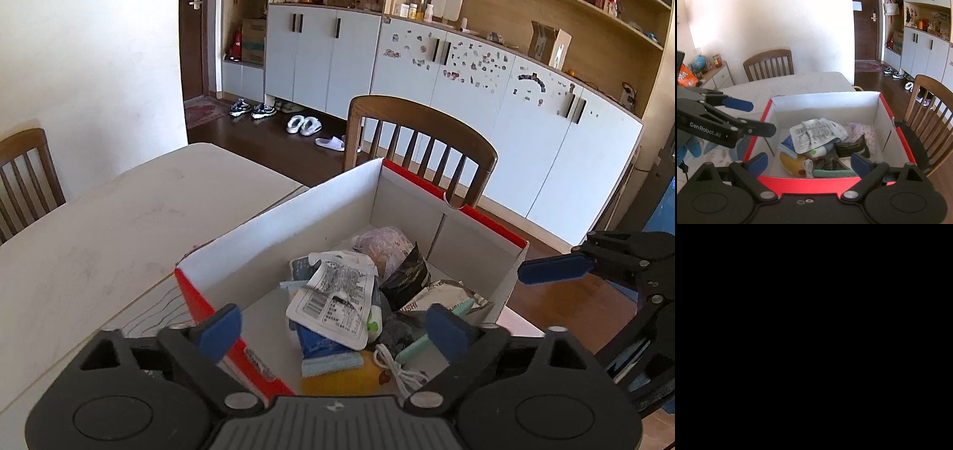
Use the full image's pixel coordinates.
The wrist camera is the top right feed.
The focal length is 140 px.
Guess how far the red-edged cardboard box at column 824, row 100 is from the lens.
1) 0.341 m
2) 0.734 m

1

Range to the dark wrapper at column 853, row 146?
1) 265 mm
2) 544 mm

1

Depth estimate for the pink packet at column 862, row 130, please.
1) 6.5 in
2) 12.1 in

2

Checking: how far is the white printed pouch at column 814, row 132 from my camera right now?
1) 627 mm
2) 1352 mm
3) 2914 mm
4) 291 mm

4

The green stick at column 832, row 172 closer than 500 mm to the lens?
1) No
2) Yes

2

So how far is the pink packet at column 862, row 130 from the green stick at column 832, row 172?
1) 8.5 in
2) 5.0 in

2

